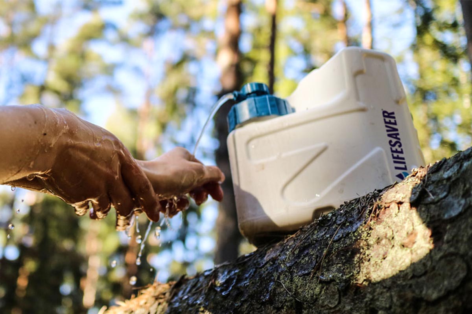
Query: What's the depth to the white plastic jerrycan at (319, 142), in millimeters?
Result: Looks like 767 millimeters.
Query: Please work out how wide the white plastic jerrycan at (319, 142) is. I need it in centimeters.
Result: 24.6 centimeters
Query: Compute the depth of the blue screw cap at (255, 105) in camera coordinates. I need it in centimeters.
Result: About 82.8 centimeters.
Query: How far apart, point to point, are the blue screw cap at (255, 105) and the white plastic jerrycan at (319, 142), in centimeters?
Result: Straight line: 11.0 centimeters.
